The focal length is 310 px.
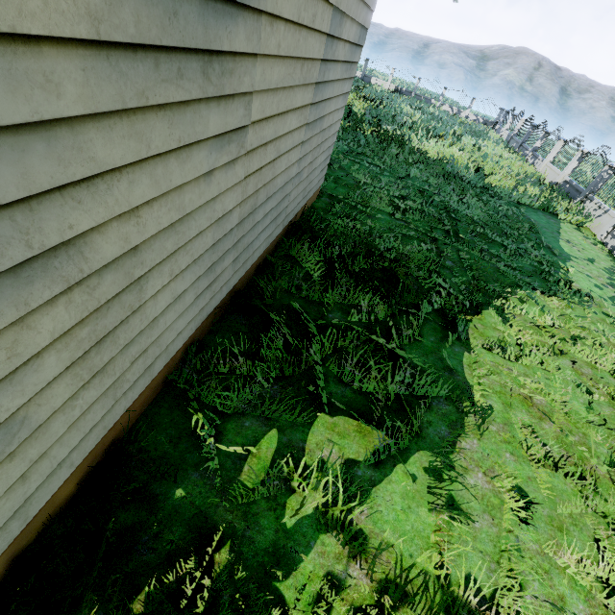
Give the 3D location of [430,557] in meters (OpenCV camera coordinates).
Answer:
(1.11, 2.27, 2.79)

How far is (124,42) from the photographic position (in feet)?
4.41

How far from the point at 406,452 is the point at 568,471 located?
85.7 inches

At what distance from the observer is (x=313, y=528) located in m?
2.71

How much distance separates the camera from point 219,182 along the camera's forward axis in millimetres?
2641

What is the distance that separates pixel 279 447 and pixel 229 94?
314 centimetres

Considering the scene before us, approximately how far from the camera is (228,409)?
3.29 m

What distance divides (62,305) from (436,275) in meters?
6.31

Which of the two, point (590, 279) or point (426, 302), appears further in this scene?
point (590, 279)

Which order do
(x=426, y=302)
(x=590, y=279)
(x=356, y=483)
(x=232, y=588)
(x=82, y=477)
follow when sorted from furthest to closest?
(x=590, y=279), (x=426, y=302), (x=356, y=483), (x=82, y=477), (x=232, y=588)

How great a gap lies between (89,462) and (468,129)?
33.7 metres

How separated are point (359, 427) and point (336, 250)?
3.62 meters

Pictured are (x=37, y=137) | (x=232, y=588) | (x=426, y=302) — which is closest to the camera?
(x=37, y=137)

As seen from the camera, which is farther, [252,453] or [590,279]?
[590,279]

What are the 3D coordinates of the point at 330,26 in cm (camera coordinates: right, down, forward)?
(27, -342, 374)

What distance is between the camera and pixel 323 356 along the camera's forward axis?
416 centimetres

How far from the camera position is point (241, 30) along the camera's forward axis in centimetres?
210

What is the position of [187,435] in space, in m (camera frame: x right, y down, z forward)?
(-1.16, 1.25, 2.99)

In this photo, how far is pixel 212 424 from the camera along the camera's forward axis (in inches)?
123

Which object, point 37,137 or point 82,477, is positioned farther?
point 82,477

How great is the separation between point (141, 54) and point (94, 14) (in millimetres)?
282

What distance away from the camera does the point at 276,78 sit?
2.89m

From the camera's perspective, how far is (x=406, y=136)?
55.5 feet
